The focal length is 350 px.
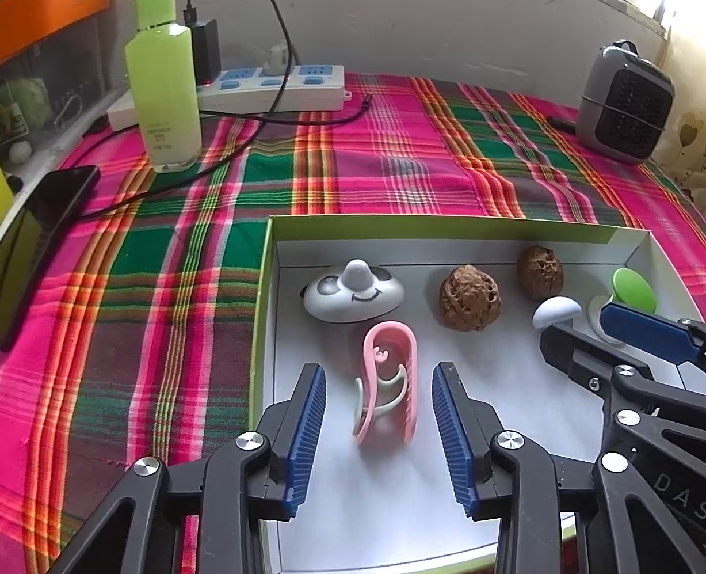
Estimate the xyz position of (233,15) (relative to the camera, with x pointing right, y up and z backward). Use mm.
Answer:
(-173, 370, -363)

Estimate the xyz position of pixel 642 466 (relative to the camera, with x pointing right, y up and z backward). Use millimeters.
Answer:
(73, -47, -59)

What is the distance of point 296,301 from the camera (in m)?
0.169

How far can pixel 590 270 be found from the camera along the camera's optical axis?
19.5cm

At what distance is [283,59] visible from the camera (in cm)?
30.4

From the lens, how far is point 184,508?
65 millimetres

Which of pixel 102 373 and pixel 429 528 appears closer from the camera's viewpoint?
pixel 429 528

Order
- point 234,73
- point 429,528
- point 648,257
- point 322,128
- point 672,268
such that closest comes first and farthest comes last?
1. point 429,528
2. point 672,268
3. point 648,257
4. point 322,128
5. point 234,73

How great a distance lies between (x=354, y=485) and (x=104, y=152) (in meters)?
0.347

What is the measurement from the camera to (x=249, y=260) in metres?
0.185

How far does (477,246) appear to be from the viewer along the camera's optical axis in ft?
0.587

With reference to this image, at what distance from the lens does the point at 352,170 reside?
23.8cm

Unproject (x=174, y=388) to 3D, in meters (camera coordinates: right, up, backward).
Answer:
(-0.080, -0.045, -0.140)

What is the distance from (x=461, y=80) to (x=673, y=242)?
391 millimetres

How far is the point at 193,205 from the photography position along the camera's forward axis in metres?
0.214

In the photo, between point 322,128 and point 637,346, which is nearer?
point 637,346

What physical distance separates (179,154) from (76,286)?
0.401 feet

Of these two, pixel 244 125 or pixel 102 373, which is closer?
pixel 102 373

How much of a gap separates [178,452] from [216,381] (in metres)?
0.037

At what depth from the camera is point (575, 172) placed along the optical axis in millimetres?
281

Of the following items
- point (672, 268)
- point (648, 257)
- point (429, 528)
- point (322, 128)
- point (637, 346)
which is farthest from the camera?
point (322, 128)

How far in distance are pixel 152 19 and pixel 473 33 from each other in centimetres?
44.7

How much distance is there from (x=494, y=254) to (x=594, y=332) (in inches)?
2.96
